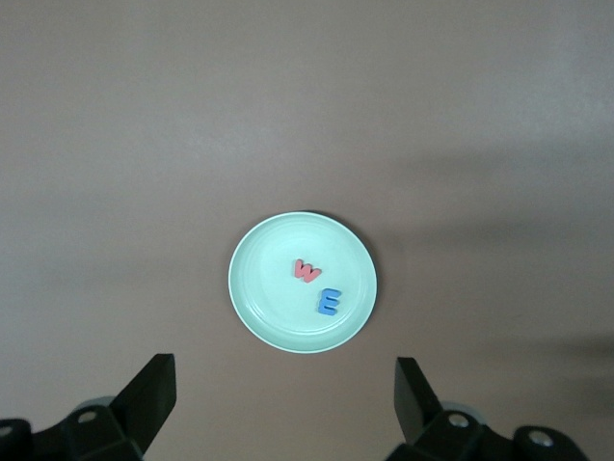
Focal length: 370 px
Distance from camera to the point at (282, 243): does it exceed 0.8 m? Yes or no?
No
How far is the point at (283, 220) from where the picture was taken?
0.497 m
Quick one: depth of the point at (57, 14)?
0.490 m
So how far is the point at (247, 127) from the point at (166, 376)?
0.399 m
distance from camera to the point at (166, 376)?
0.141 m
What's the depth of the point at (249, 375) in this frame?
0.568 m
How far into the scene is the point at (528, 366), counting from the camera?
0.514 m
